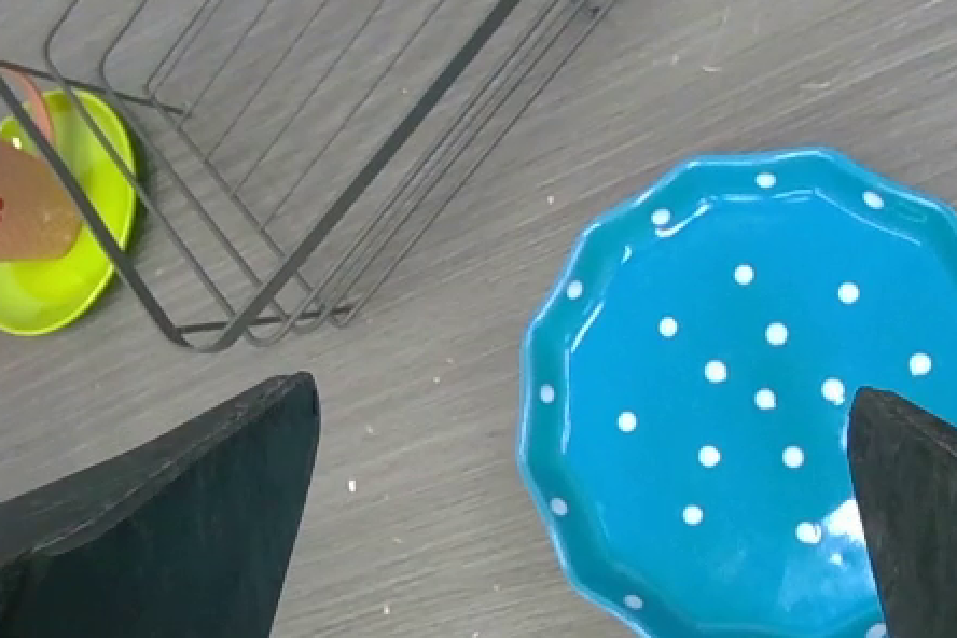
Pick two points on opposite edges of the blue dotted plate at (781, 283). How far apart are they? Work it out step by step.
Actual span ≈ 19.3 cm
Edge pixels: (605, 606), (930, 198)
Span in the image = √((930 - 605)² + (606 - 198)²) = 522 px
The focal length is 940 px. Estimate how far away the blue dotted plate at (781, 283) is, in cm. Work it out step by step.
Depth = focal length · actual span / span in the image = 940 · 19.3 / 522 = 34.8 cm
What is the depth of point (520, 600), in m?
0.422
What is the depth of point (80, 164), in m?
0.557
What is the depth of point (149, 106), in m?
0.556
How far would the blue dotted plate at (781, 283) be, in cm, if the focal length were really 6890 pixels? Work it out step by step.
Depth = focal length · actual span / span in the image = 6890 · 19.3 / 522 = 254.7 cm
